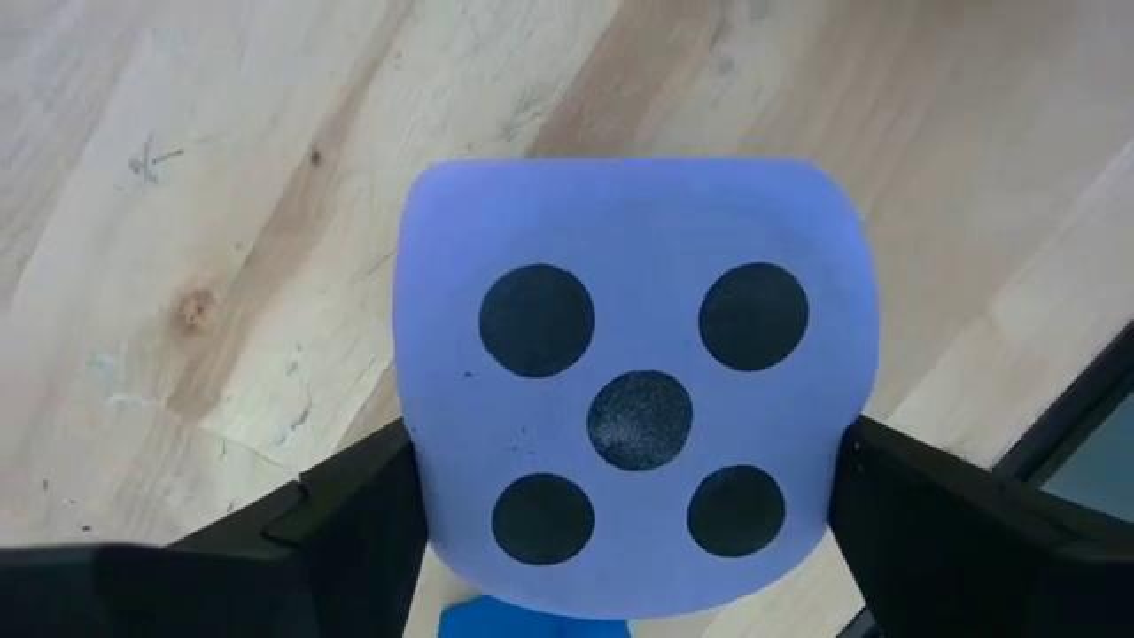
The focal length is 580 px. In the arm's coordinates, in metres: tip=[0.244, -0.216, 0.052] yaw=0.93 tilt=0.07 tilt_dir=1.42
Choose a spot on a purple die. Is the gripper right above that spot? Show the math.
Purple die: pixel (635, 381)
Where the gripper would land: (624, 424)
Gap right in the image ~ -0.002 m
Gap up in the image ~ 0.016 m
Image right, in the arm's axes = (cos(yaw), sin(yaw)) = (cos(0.93), sin(0.93)) = (0.598, 0.802)
Image up, in the arm's axes = (-sin(yaw), cos(yaw)) = (-0.802, 0.598)
Move = gap right * image right + gap up * image up = -0.002 * (0.598, 0.802) + 0.016 * (-0.802, 0.598) = (-0.014, 0.008) m
New position = tip + move = (0.244, -0.216) + (-0.014, 0.008) = (0.230, -0.208) m
Distance to move = sqrt((-0.014)**2 + 0.008**2) = 0.016 m
Lined up (within 0.02 m)? 0.016 < 0.02, so yes
